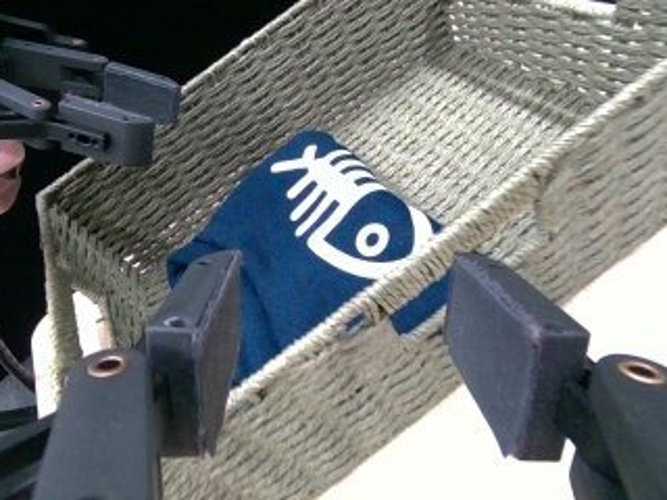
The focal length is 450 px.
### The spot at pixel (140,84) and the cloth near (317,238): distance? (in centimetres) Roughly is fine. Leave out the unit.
14

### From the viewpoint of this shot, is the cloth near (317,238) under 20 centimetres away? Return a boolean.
false

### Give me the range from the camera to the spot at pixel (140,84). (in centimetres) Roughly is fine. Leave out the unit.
24

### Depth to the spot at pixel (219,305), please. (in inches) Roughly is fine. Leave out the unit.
3

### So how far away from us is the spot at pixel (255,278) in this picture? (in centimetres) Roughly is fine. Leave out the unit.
30

